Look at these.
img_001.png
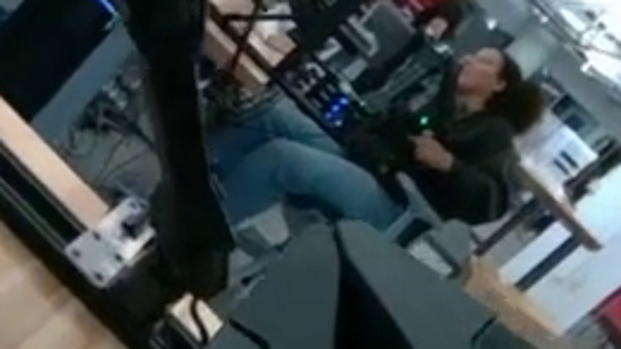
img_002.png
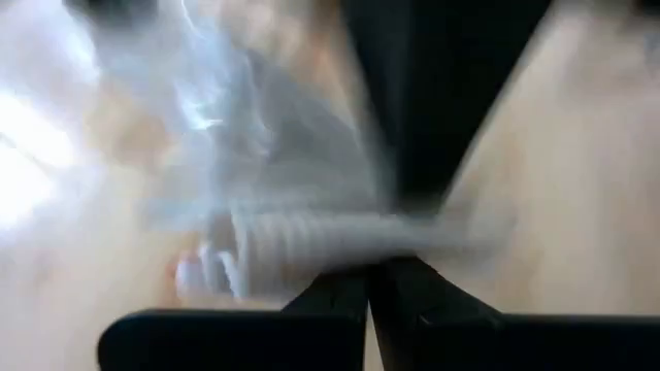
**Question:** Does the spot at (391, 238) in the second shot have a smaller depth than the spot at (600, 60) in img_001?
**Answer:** Yes

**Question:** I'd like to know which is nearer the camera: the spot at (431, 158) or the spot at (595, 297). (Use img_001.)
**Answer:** The spot at (431, 158)

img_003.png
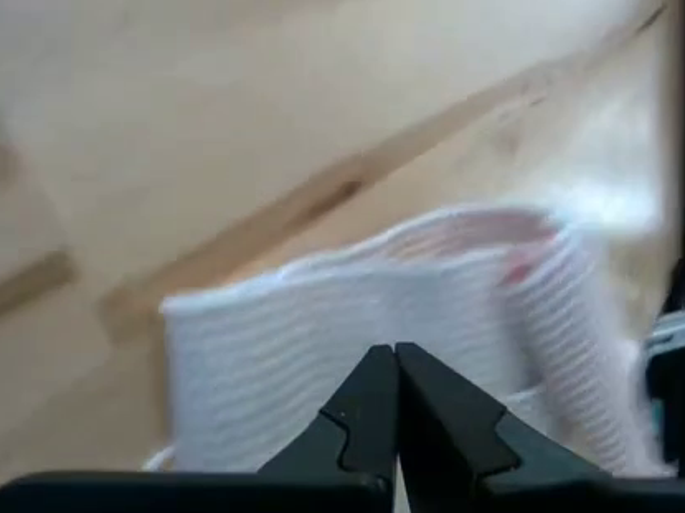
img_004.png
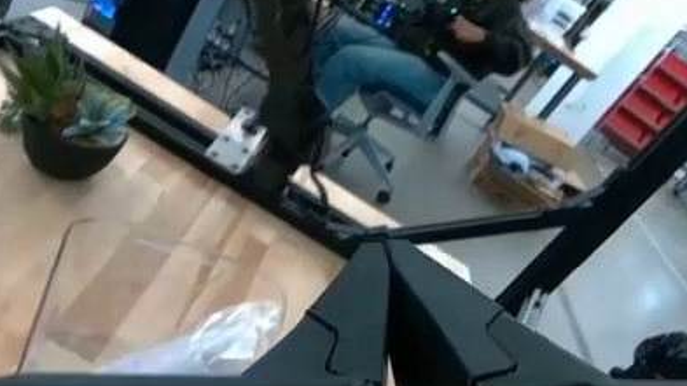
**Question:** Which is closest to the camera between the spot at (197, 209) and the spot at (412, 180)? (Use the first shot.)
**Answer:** The spot at (197, 209)

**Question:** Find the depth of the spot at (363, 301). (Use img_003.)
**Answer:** Approx. 0.4 ft

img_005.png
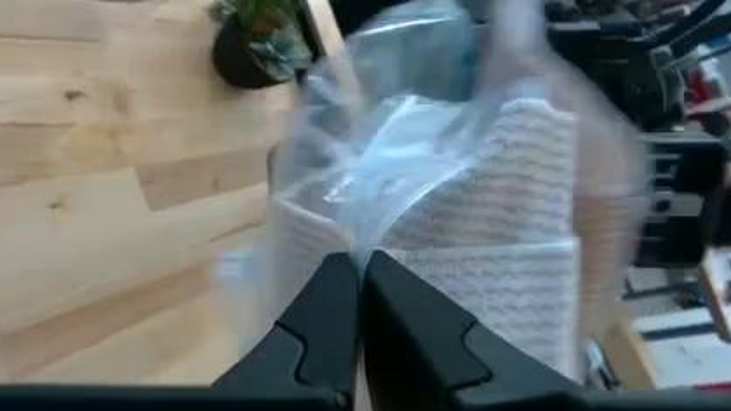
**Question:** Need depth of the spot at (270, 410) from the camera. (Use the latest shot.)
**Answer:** Approx. 0.1 ft

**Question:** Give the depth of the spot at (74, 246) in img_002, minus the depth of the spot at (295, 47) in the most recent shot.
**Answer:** -1.3 ft

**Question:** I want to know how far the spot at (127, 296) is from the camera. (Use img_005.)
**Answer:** Approx. 1.5 ft

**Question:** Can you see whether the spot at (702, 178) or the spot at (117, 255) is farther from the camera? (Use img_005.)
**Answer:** The spot at (117, 255)

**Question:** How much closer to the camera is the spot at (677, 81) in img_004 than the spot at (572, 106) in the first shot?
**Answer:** 2.3 ft

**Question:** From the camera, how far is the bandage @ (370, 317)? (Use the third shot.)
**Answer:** Approx. 0.4 ft

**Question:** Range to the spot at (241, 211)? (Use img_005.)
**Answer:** Approx. 2.0 ft

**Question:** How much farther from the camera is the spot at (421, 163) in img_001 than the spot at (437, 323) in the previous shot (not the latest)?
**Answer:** 8.8 ft

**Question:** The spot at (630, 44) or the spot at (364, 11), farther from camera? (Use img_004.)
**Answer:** The spot at (630, 44)

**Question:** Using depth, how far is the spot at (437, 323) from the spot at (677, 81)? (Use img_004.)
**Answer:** Approx. 17.7 ft

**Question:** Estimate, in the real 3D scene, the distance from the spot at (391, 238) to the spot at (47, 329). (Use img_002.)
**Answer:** Approx. 0.7 ft

